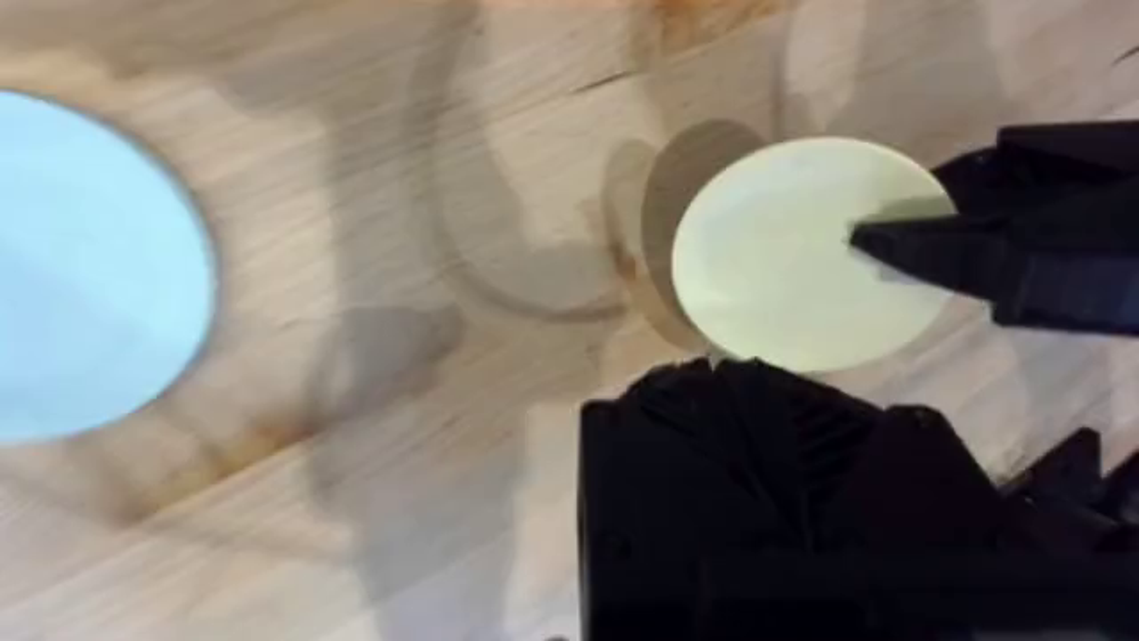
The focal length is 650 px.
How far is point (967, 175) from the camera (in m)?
0.263
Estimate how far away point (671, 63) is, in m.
0.294
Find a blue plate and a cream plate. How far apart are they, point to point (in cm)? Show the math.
Blue plate: pixel (80, 267), depth ~ 21.9 cm
Cream plate: pixel (803, 250), depth ~ 26.4 cm
Offset across the image ~ 26.1 cm
Depth offset = 26.4 - 21.9 = 4.5 cm
Straight-line distance = sqrt(offset across the image**2 + depth offset**2) = sqrt(26.1**2 + 4.5**2) = 26.5 cm
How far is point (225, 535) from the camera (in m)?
0.268
